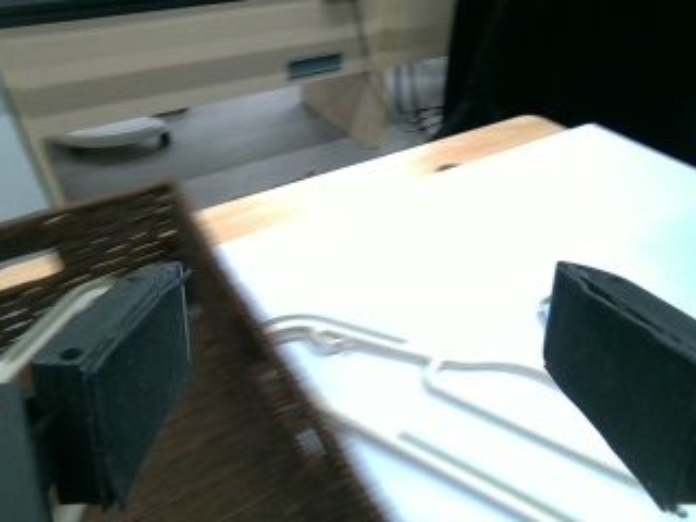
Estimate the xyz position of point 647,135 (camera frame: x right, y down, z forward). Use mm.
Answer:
(707, -297, 1159)

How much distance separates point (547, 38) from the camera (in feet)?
4.498

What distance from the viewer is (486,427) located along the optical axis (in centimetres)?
32.8

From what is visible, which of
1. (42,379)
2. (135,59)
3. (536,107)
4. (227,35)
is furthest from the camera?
(536,107)

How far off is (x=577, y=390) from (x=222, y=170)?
1782 mm

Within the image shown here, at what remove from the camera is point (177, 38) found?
51.21 inches

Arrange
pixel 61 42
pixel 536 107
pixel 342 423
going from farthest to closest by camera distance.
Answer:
pixel 536 107 → pixel 61 42 → pixel 342 423

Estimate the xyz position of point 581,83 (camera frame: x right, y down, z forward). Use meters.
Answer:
(0.627, -0.478, 1.307)

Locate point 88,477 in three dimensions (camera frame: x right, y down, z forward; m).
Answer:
(-0.036, 0.030, 0.063)

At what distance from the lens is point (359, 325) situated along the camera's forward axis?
393 mm

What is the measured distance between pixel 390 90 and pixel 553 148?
1426 mm

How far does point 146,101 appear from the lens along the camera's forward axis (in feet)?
4.434

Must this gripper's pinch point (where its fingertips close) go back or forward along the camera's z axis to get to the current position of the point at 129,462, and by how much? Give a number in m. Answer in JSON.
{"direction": "back", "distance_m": 0.043}

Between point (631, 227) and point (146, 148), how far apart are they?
1.790 m

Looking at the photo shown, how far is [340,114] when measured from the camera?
203.6cm

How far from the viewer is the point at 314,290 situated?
42.2 cm

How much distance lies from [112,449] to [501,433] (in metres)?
0.306

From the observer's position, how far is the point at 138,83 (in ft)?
4.307

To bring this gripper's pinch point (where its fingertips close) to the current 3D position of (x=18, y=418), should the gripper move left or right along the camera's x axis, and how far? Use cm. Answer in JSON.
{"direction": "left", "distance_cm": 4.3}

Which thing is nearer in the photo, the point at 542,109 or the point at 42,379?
the point at 42,379

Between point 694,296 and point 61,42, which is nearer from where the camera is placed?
point 694,296

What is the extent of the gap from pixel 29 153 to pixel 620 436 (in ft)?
4.929

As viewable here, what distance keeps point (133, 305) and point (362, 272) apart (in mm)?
368

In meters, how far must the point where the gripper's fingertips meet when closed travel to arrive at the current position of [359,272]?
0.328

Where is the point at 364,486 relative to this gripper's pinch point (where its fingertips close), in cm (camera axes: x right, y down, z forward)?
(0.3, 7.4, 5.7)

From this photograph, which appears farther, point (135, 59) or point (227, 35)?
point (227, 35)

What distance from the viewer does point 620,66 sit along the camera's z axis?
1191 millimetres
